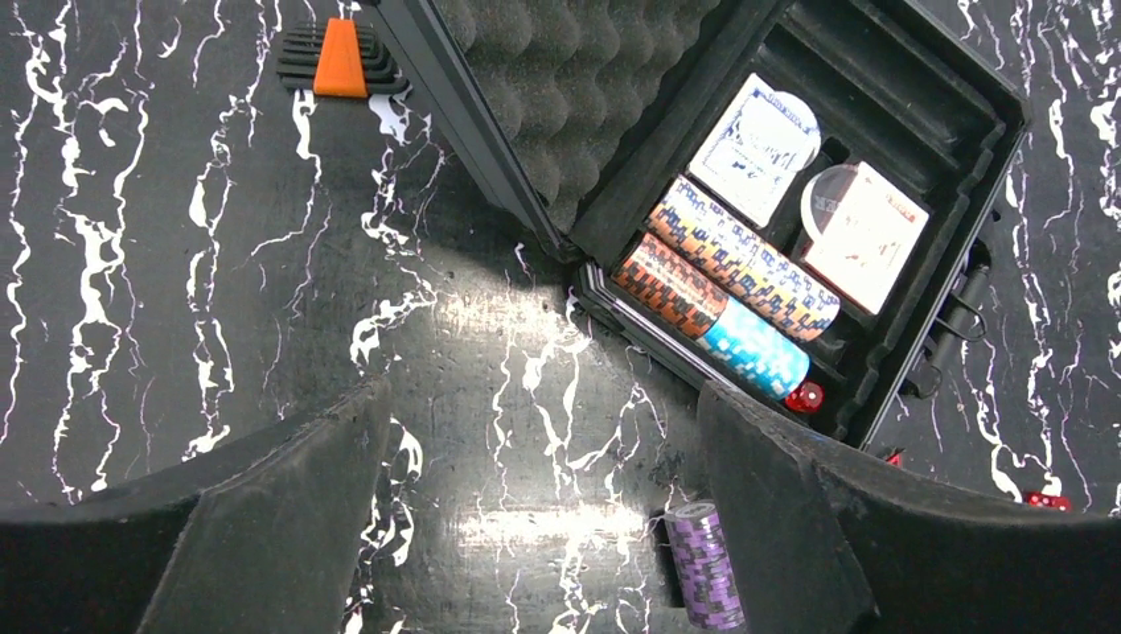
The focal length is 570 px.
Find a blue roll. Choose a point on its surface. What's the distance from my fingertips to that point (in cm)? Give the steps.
Where the fingertips would meet: pixel (541, 390), depth: about 14.9 cm
Blue roll: pixel (740, 340), depth: about 35.2 cm
Forward = object depth - fingertip depth = 35.2 - 14.9 = 20.3 cm
Right of the fingertips: about 12.0 cm
Down from the fingertips: about -0.7 cm
Straight-line distance = sqrt(forward^2 + right^2 + down^2) = sqrt(20.3^2 + 12.0^2 + (-0.7)^2) = 23.6 cm
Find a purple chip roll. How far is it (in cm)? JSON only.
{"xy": [698, 548], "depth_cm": 34.0}
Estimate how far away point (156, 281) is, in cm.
33.0
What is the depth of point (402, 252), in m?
0.361
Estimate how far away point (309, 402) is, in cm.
34.0
